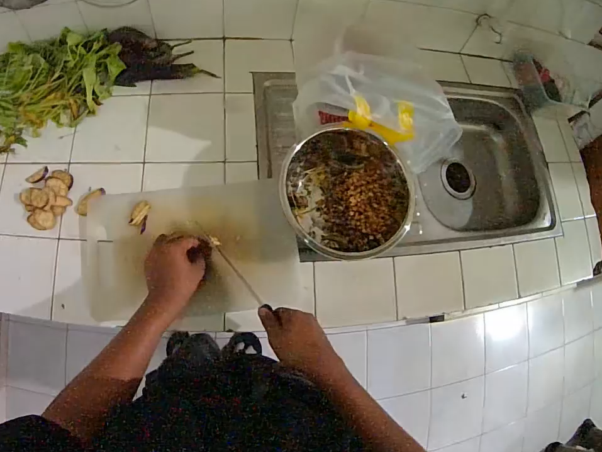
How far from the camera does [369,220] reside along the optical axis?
2.246ft

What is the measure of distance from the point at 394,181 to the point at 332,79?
236 mm

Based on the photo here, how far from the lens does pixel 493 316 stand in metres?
1.573

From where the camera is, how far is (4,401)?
114.6 cm

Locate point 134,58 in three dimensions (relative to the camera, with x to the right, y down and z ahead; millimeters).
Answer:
(-335, -344, 692)

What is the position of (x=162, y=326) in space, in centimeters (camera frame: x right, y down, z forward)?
(-18.3, 14.3, 50.2)

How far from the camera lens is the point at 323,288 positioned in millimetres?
1519

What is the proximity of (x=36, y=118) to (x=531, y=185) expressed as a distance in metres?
1.153

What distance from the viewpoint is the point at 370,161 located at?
725 millimetres

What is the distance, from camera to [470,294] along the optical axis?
73.6cm

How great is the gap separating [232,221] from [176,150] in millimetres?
179

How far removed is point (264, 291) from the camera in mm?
631

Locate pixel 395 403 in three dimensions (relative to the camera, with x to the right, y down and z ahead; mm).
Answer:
(439, 753, 1504)

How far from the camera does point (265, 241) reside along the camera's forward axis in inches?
25.95

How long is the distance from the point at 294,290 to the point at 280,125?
12.39 inches

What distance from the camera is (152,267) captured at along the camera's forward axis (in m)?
0.575

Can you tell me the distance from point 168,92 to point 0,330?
1233 mm
